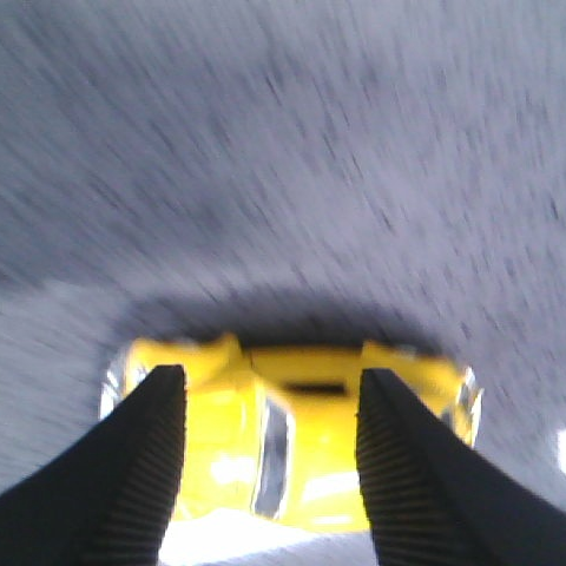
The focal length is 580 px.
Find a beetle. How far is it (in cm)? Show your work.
Location: (301, 438)
Endpoints: (284, 526), (293, 347)
Size in the image = √((293 − 284)² + (526 − 347)²) = 179 px
Actual size ≈ 5.2 cm
Distance = focal length × actual size ÷ size in the image = 580 × 5.2 ÷ 179 = 16.8 cm
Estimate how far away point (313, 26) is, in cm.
17.5
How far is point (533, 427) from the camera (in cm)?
21.4
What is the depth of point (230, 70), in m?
0.17
